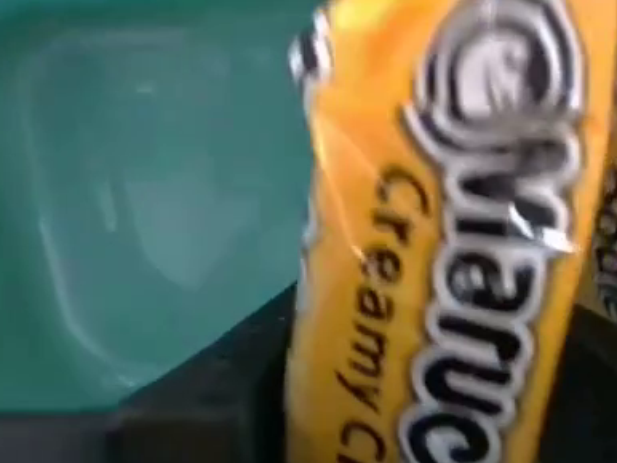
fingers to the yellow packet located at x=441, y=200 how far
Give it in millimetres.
55 mm
